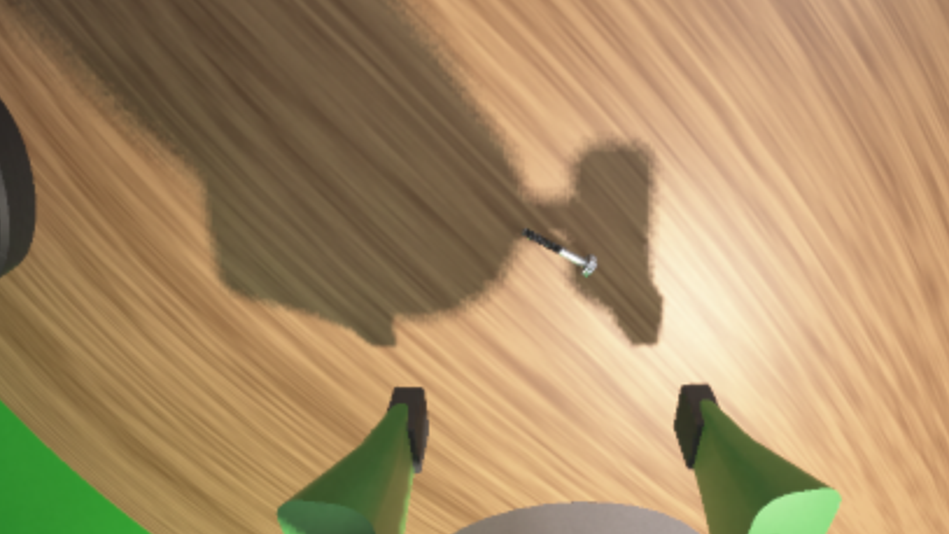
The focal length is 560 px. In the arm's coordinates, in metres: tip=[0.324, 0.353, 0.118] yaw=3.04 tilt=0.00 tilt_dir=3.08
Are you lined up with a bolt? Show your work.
Bolt: at (565, 253)
Where the gripper would land: (549, 359)
Offset right in the image ≈ 0.004 m
Offset up in the image ≈ 0.043 m
Image right, in the arm's axes = (cos(yaw), sin(yaw)) = (cos(3.04), sin(3.04)) = (-0.995, 0.101)
Image up, in the arm's axes = (-sin(yaw), cos(yaw)) = (-0.101, -0.995)
Move = offset right * image right + offset up * image up = 0.004 * (-0.995, 0.101) + 0.043 * (-0.101, -0.995) = (-0.008, -0.042) m
Target = tip + move = (0.324, 0.353) + (-0.008, -0.042) = (0.316, 0.311) m
Distance to move = sqrt((-0.008)^2 + (-0.042)^2) = 0.043 m
Lined up (within 0.02 m)? 0.043 >= 0.02, so no
